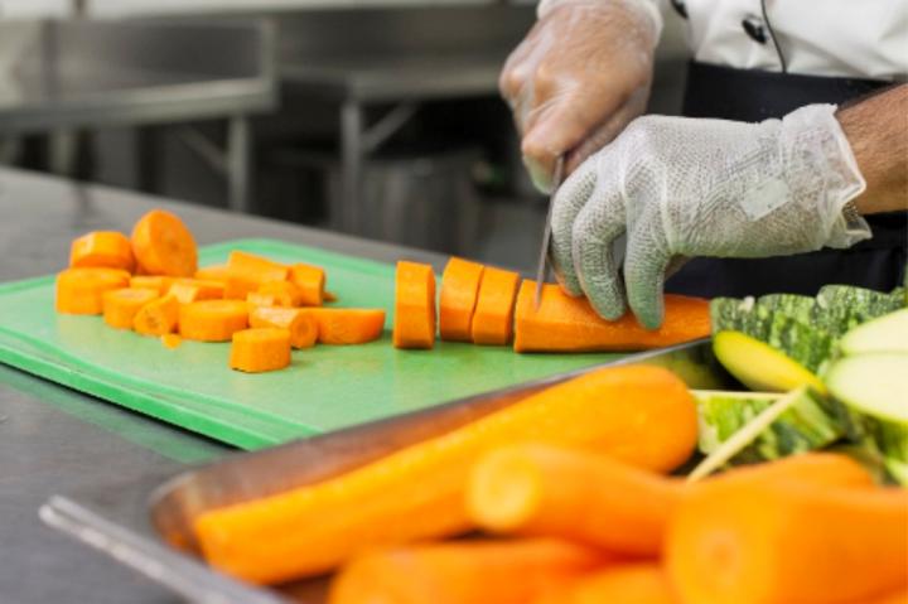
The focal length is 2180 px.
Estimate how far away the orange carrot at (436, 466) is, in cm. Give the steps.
Edge pixels: (199, 545), (695, 403)
Actual size ≈ 19.8 cm
Apparent size = √((695 - 199)² + (545 - 403)²) = 516 px
Distance from the camera = focal length × actual size / apparent size = 2180 × 19.8 / 516 = 83.7 cm
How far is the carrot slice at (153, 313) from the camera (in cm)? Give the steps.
Edge pixels: (133, 319), (178, 319)
Actual size ≈ 2.4 cm
Apparent size = 178 - 133 = 45 px
Distance from the camera = focal length × actual size / apparent size = 2180 × 2.4 / 45 = 116.3 cm
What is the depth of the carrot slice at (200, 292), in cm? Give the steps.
Edge pixels: (167, 291), (225, 291)
Actual size ≈ 3.1 cm
Apparent size = 225 - 167 = 58 px
Distance from the camera = focal length × actual size / apparent size = 2180 × 3.1 / 58 = 116.5 cm
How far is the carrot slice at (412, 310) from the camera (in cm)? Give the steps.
Edge pixels: (417, 262), (413, 349)
Actual size ≈ 4.5 cm
Apparent size = √((417 - 413)² + (349 - 262)²) = 87 px
Distance from the camera = focal length × actual size / apparent size = 2180 × 4.5 / 87 = 112.8 cm
